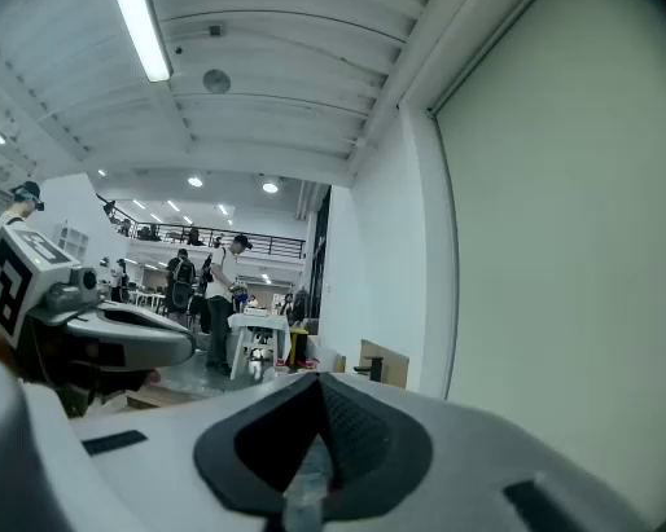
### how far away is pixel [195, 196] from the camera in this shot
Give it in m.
Approx. 5.19 meters

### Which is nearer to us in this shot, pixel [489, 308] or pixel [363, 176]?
Pixel [489, 308]

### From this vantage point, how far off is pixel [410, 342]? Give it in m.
Approx. 0.88 meters

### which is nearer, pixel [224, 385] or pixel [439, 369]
Pixel [439, 369]

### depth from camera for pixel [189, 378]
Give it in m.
Approx. 1.58 meters

